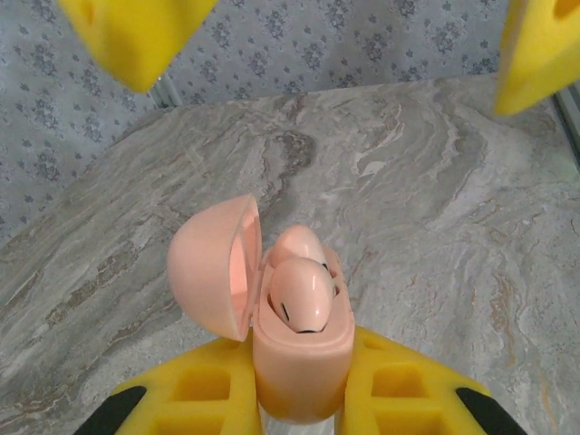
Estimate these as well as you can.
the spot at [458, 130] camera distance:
441 millimeters.
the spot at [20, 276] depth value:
441 millimeters.
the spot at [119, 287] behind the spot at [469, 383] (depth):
321 millimeters.
